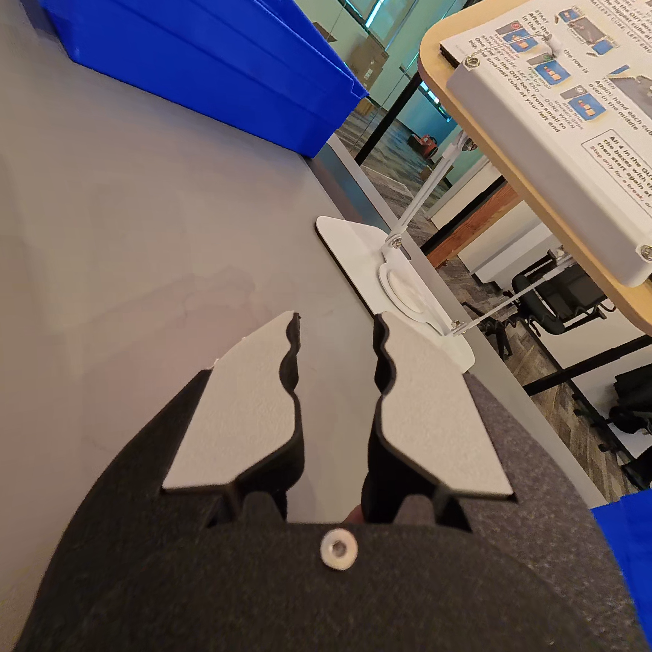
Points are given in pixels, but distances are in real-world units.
Kindly provide the distance between pixel (571, 337) and pixel (440, 33).
Answer:
4.41 m
Say which is more distant from the camera: pixel (571, 337) or pixel (542, 75).
Answer:
pixel (571, 337)
Is the camera closer to pixel (440, 33) than to pixel (370, 566)?
Answer:
no
